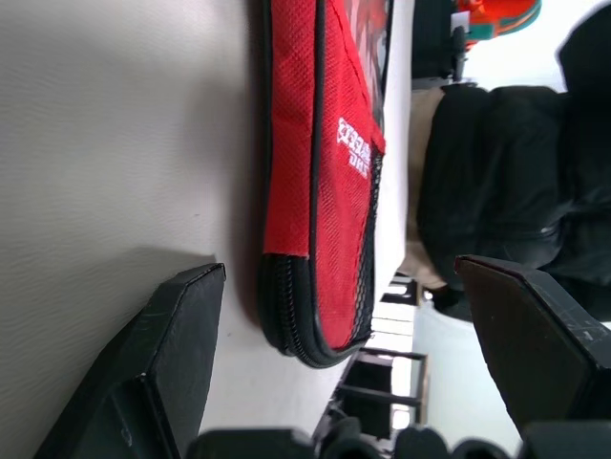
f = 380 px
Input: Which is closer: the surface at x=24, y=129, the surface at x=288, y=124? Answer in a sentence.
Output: The closer one is the surface at x=24, y=129.
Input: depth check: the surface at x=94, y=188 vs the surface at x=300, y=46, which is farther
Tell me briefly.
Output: the surface at x=300, y=46
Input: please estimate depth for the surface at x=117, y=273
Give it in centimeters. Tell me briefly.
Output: Roughly 7.9 centimetres from the viewpoint.
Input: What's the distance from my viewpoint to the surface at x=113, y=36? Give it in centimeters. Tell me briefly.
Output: About 7.6 centimetres.
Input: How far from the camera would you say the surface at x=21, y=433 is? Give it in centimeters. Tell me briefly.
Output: Maybe 6.3 centimetres.
